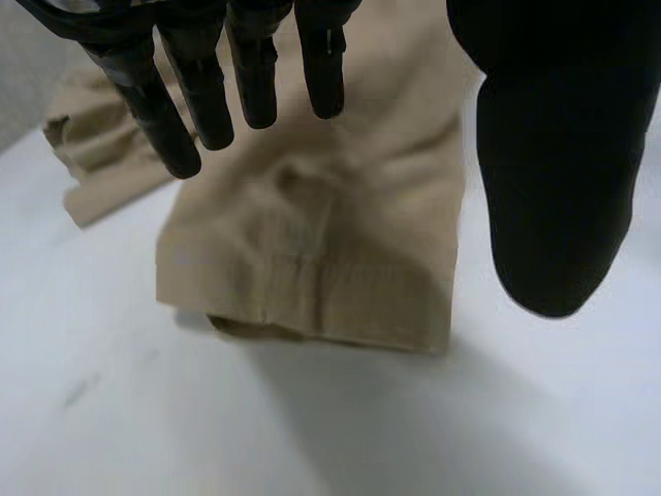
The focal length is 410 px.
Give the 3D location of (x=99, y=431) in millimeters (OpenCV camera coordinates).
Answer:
(-129, 100, 224)

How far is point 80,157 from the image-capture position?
37.4 centimetres

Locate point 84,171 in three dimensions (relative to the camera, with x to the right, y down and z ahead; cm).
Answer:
(-23.6, -7.7, 38.4)

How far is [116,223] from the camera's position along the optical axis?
34.1cm

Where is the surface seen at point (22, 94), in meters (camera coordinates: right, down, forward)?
(-0.467, -0.237, 0.607)

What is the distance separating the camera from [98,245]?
33.1cm

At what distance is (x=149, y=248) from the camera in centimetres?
30.6

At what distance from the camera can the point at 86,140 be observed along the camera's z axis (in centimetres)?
37.8

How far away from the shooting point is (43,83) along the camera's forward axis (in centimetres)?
61.7

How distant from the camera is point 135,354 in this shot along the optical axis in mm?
249

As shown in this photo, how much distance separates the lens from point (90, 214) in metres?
0.363

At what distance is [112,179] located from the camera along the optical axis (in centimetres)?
37.6
